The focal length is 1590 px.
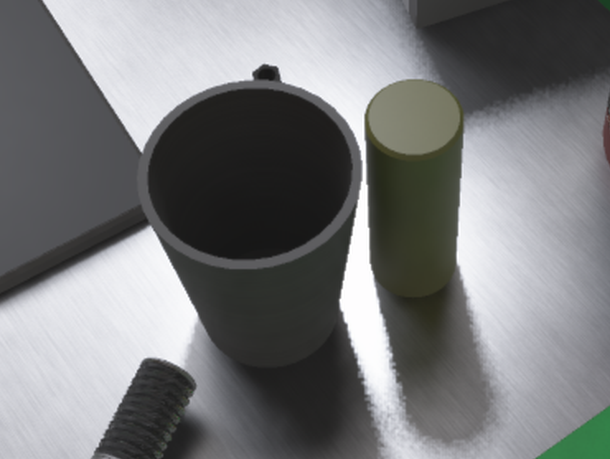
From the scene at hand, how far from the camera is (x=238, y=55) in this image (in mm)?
583

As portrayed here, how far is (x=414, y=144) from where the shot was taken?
457 mm

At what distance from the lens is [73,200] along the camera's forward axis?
544mm

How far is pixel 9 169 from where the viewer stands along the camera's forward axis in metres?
0.552

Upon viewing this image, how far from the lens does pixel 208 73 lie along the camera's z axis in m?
0.579

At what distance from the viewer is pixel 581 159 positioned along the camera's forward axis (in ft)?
1.808

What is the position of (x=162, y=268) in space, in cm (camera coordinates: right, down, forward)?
(-4.8, 1.3, 53.7)

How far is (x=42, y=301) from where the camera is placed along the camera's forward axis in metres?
0.533

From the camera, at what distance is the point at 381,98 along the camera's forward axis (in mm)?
467

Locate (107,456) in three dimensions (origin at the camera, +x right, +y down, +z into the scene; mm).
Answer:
(-59, 68, 475)

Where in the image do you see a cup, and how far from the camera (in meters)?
[256, 203], 0.516 meters
